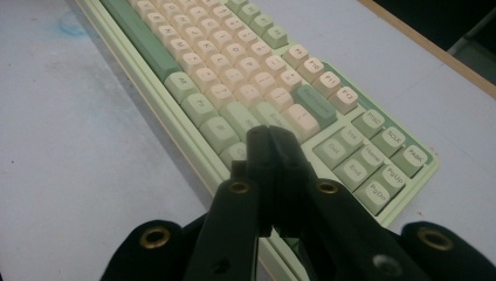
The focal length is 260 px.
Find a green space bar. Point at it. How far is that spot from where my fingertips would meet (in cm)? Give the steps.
Where the fingertips would meet: pixel (267, 155), depth ≈ 11.2 cm
Green space bar: pixel (163, 63), depth ≈ 18.5 cm
Ahead = object depth − fingertip depth = 18.5 − 11.2 = 7.3 cm
Right of the fingertips ≈ -7.0 cm
Down from the fingertips ≈ -6.2 cm
Total distance = √(ahead² + right² + down²) = √(7.3² + (-7.0)² + (-6.2)²) = 11.9 cm
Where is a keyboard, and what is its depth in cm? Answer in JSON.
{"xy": [226, 79], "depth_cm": 19.0}
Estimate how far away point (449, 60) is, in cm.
40.2
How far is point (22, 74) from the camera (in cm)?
18.4
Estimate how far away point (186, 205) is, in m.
0.158
